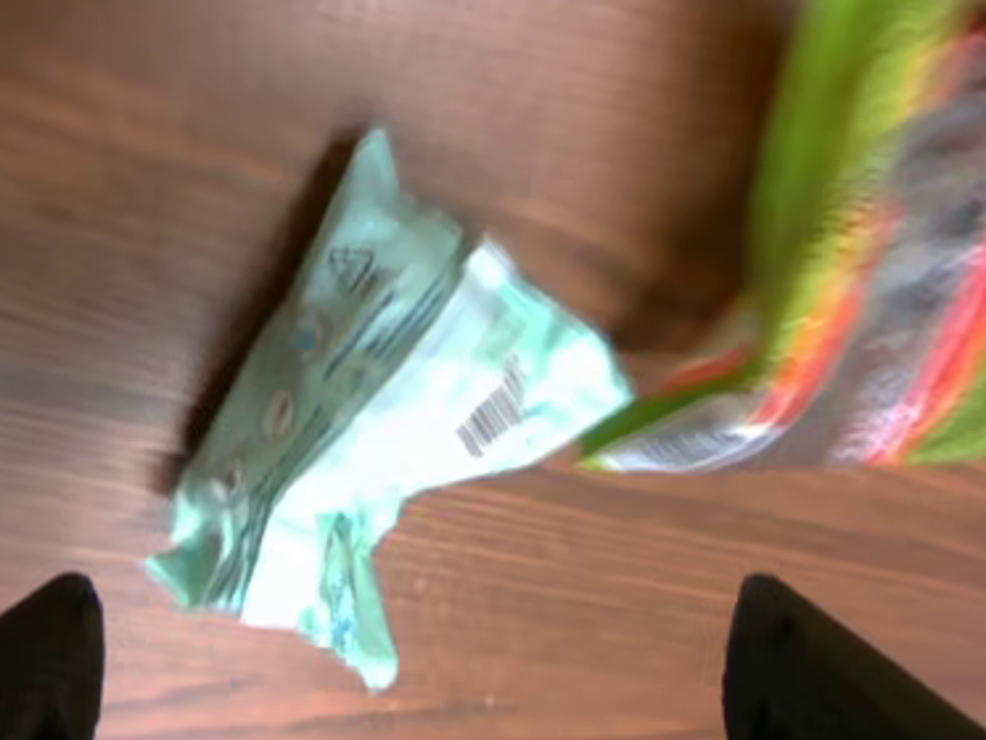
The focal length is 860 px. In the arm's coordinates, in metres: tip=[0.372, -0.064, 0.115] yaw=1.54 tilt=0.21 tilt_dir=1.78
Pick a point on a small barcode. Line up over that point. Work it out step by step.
Small barcode: pixel (485, 408)
Spot straight below the gripper: (305, 281)
Offset right in the picture: about 0.037 m
Offset up in the picture: about -0.023 m
Picture right, in the arm's axes = (cos(yaw), sin(yaw)) = (cos(1.54), sin(1.54)) = (0.031, 1.000)
Picture up, in the arm's axes = (-sin(yaw), cos(yaw)) = (-1.000, 0.031)
Move = offset right * picture right + offset up * picture up = 0.037 * (0.031, 1.000) + (-0.023) * (-1.000, 0.031) = (0.024, 0.036) m
New position = tip + move = (0.372, -0.064) + (0.024, 0.036) = (0.396, -0.028) m
Length of the move = sqrt(0.024^2 + 0.036^2) = 0.043 m
Lined up to begin with (within 0.02 m)? 0.043 >= 0.02, so no
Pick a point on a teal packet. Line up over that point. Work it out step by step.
Teal packet: pixel (376, 413)
Spot straight below the gripper: (305, 281)
Offset right in the picture: about 0.012 m
Offset up in the picture: about -0.020 m
Picture right, in the arm's axes = (cos(yaw), sin(yaw)) = (cos(1.54), sin(1.54)) = (0.031, 1.000)
Picture up, in the arm's axes = (-sin(yaw), cos(yaw)) = (-1.000, 0.031)
Move = offset right * picture right + offset up * picture up = 0.012 * (0.031, 1.000) + (-0.020) * (-1.000, 0.031) = (0.020, 0.011) m
New position = tip + move = (0.372, -0.064) + (0.020, 0.011) = (0.392, -0.053) m
Length of the move = sqrt(0.020^2 + 0.011^2) = 0.023 m
Lined up to begin with (within 0.02 m)? 0.023 >= 0.02, so no
